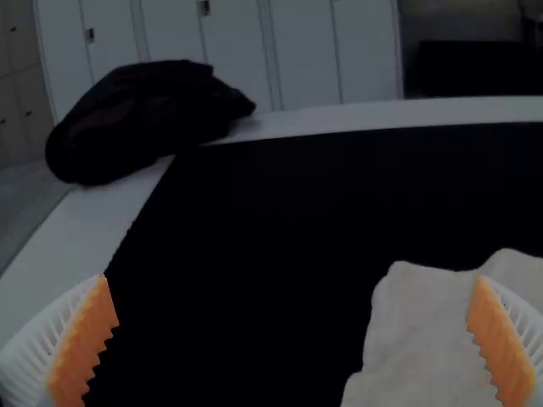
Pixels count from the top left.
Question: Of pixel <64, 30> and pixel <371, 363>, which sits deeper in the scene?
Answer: pixel <64, 30>

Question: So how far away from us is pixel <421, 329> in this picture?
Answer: 1.2 feet

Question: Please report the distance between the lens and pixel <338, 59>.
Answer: 11.3 feet

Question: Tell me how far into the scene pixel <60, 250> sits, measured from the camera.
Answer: 2.0 feet

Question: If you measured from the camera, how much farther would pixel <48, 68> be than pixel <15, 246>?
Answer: 3.4 feet

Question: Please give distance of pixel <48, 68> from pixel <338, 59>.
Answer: 8.2 feet

